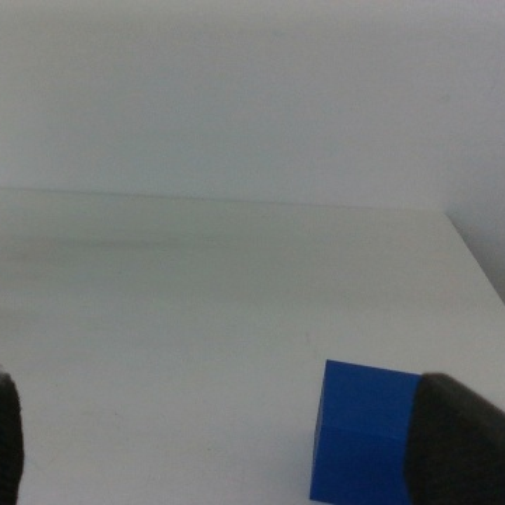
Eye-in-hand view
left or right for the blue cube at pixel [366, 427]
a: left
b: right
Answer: b
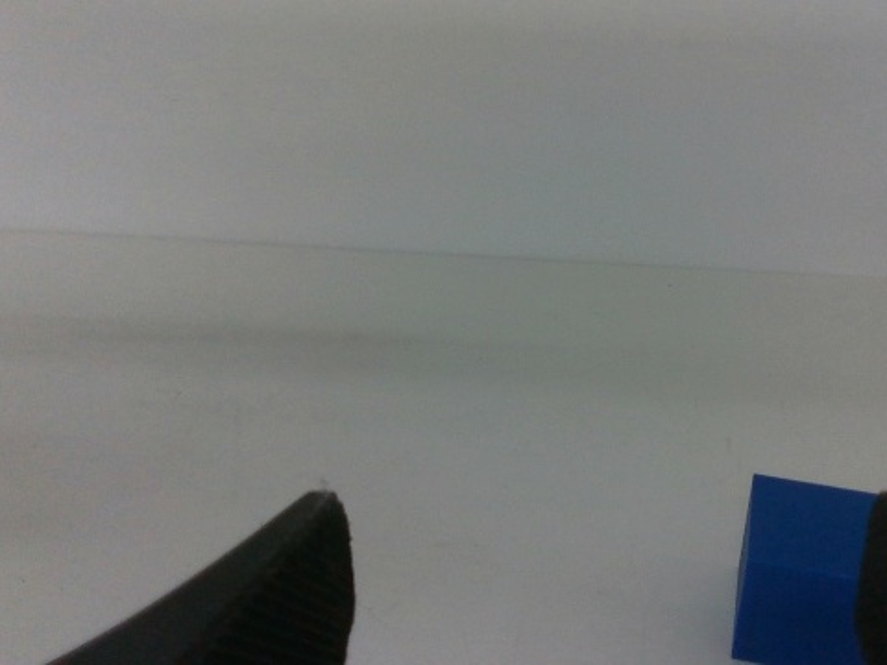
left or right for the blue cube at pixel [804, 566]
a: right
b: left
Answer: a
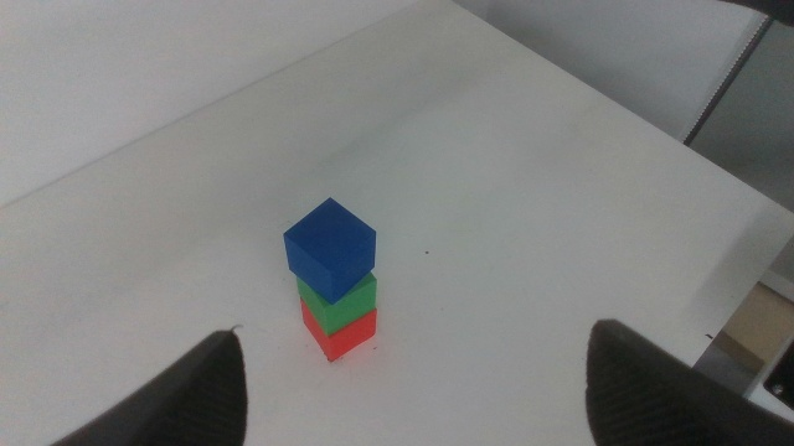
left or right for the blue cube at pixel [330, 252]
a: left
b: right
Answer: a
